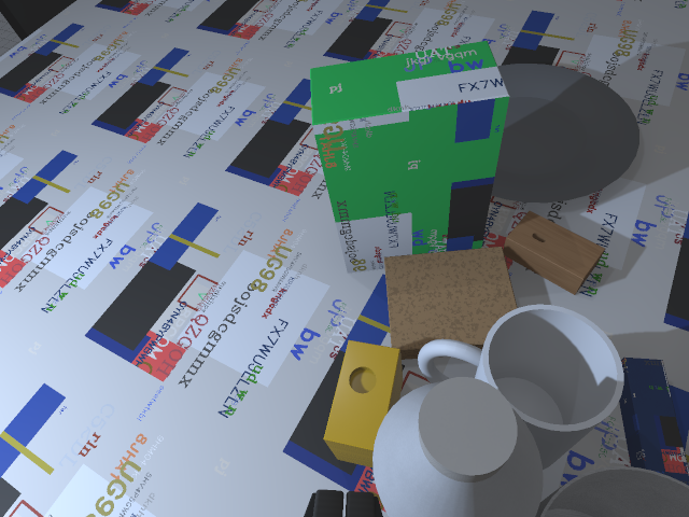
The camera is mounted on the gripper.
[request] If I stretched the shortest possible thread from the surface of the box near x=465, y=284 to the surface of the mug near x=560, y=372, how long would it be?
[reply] About 0.7 inches.
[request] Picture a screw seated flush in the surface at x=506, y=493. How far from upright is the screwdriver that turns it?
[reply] About 61°.
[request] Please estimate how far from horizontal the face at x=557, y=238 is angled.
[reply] About 0°.
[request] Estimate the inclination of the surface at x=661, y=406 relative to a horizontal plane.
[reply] About 0°.
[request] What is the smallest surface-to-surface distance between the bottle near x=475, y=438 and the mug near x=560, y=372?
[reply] About 0.3 inches.
